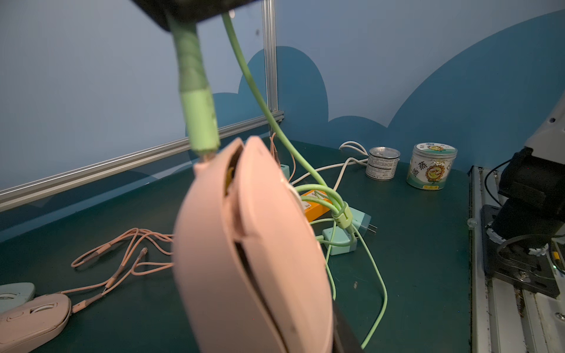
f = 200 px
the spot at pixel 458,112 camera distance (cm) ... 52.6
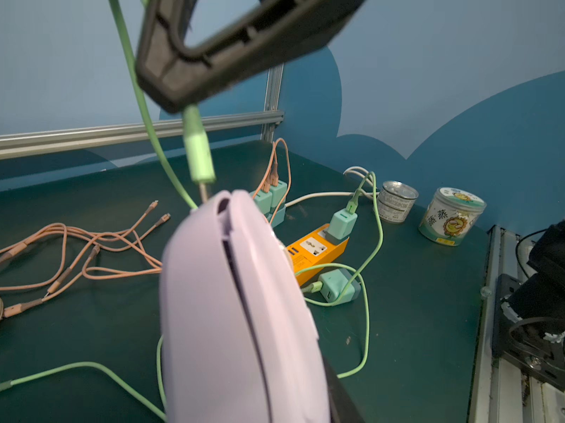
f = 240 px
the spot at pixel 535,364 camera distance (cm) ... 30.0
